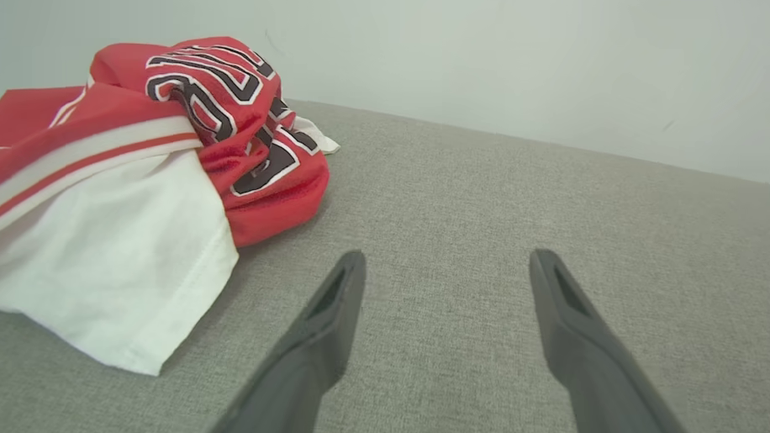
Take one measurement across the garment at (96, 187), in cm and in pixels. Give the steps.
Real size ≈ 11.5 cm
Edge pixels: (43, 324), (133, 92)
Size in the image = sqrt((133 - 43)^2 + (324 - 92)^2) = 249 px
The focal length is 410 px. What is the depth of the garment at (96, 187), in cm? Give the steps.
Depth = focal length * real size / size in the image = 410 * 11.5 / 249 = 18.9 cm
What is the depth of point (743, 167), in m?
0.60
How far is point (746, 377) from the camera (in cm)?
21.6
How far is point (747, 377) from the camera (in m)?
0.22
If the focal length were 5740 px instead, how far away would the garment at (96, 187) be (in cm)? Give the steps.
Depth = focal length * real size / size in the image = 5740 * 11.5 / 249 = 265.1 cm
